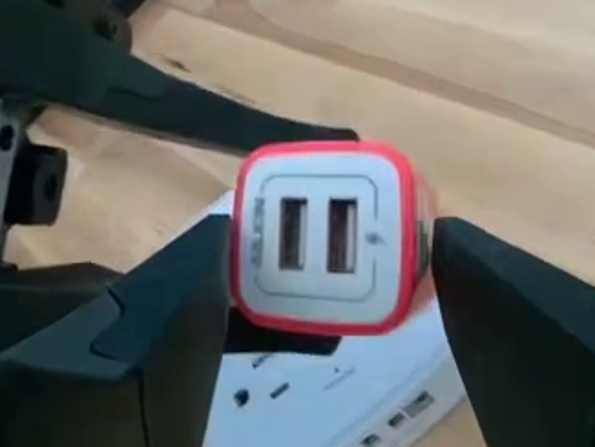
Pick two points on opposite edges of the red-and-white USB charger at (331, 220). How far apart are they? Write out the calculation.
Real size ≈ 3.1 cm
Edges: (331, 143), (331, 334)
Size in the image = 334 - 143 = 191 px
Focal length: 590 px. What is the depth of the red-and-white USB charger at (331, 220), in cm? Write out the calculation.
Distance from the camera = focal length · real size / size in the image = 590 · 3.1 / 191 = 9.6 cm
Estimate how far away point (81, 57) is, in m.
0.12
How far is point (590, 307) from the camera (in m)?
0.07
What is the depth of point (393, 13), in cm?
31.9
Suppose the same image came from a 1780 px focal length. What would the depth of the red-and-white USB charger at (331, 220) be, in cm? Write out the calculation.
Distance from the camera = focal length · real size / size in the image = 1780 · 3.1 / 191 = 28.9 cm
